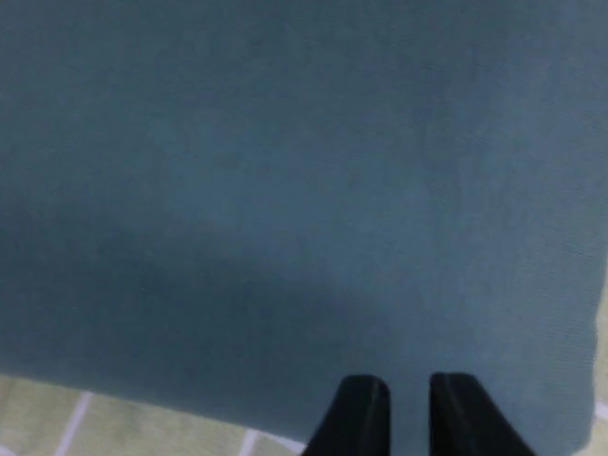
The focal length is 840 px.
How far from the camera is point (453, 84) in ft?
0.670

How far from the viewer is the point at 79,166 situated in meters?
0.240

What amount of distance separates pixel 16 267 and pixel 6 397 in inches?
1.63

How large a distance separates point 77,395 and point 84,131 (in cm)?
7.5

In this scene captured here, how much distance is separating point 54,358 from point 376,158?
10.9cm

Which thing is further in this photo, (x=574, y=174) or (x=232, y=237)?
(x=232, y=237)

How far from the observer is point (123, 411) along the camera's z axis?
0.238 metres

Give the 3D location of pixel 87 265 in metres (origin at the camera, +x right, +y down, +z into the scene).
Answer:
(-0.059, 0.010, 0.238)

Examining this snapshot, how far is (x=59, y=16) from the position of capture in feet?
0.812

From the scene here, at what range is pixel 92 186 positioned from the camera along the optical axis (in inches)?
9.35

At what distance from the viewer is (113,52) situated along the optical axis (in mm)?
241

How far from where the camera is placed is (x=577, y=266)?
0.188 meters

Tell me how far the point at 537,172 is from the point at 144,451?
0.421 feet

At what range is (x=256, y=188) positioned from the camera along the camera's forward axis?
0.222 m

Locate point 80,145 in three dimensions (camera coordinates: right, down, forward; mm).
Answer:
(-62, -23, 240)

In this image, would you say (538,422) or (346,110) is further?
(346,110)

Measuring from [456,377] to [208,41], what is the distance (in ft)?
0.479

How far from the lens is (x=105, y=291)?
236mm

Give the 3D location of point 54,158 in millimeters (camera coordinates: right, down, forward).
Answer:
(-69, -20, 243)

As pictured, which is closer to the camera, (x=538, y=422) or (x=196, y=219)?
(x=538, y=422)
